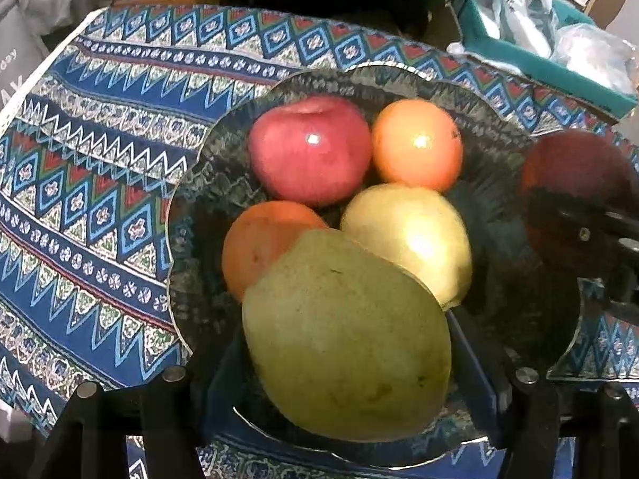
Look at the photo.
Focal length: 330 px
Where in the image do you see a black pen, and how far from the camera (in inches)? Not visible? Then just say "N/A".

N/A

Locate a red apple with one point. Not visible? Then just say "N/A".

[310, 150]

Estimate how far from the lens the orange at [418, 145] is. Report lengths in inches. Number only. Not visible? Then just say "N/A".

7.2

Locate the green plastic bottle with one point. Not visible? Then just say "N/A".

N/A

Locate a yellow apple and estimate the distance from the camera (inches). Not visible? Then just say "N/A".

[412, 237], 6.1 inches

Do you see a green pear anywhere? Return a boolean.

true

